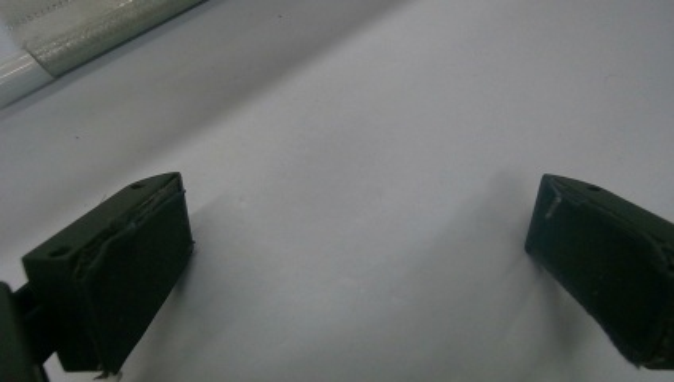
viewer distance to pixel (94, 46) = 117 millimetres
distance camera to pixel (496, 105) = 117 millimetres
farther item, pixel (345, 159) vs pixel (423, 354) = Pixel (345, 159)
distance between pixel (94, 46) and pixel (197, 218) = 73 millimetres
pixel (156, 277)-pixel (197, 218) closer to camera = Pixel (156, 277)
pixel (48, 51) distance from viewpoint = 111 millimetres
